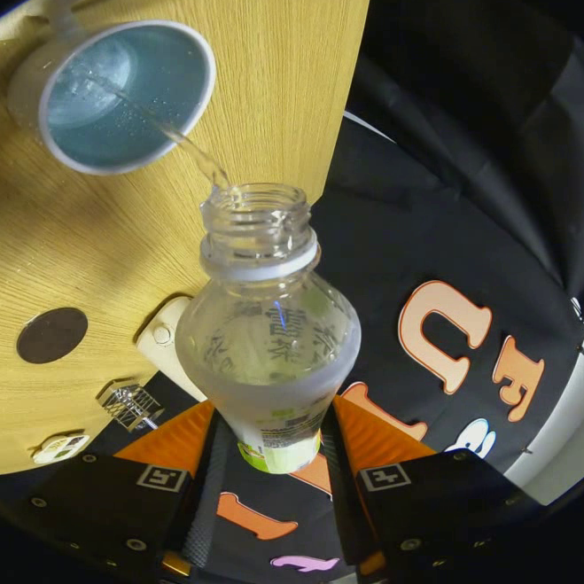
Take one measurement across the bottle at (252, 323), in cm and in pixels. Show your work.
Real size ≈ 5.8 cm
Endpoints: (185, 309), (359, 346)
Apparent size = √((359 - 185)² + (346 - 309)²) = 178 px
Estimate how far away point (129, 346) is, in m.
0.455
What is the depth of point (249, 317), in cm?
8.1
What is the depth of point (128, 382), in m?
0.497
